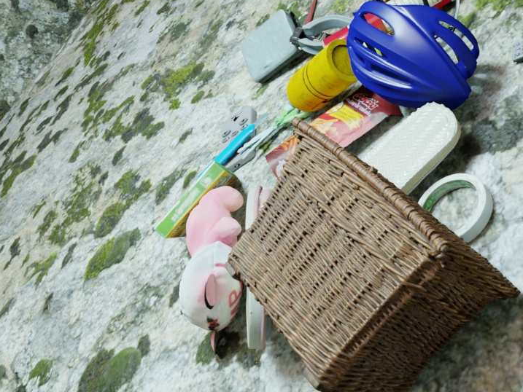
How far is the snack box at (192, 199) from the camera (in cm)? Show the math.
Opposite edges: (227, 169), (161, 235)
Real span across the view ≈ 14.6 cm
Span in the image = √((227 − 161)² + (235 − 169)²) = 93 px
Focal length ≈ 670 px
Depth = focal length × real span ÷ span in the image = 670 × 14.6 ÷ 93 = 105.2 cm
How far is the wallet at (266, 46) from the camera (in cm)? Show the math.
Opposite edges: (246, 65), (298, 24)
Real span across the view ≈ 12.8 cm
Span in the image = √((298 − 246)² + (65 − 24)²) = 66 px
Depth = focal length × real span ÷ span in the image = 670 × 12.8 ÷ 66 = 129.9 cm
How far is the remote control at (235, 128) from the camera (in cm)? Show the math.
Opposite edges: (220, 141), (255, 110)
Real span across the view ≈ 8.5 cm
Span in the image = √((255 − 220)² + (141 − 110)²) = 47 px
Depth = focal length × real span ÷ span in the image = 670 × 8.5 ÷ 47 = 121.2 cm
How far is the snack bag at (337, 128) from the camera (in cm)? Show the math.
Opposite edges: (269, 166), (384, 100)
Real span across the view ≈ 20.0 cm
Span in the image = √((384 − 269)² + (166 − 100)²) = 133 px
Depth = focal length × real span ÷ span in the image = 670 × 20.0 ÷ 133 = 100.8 cm
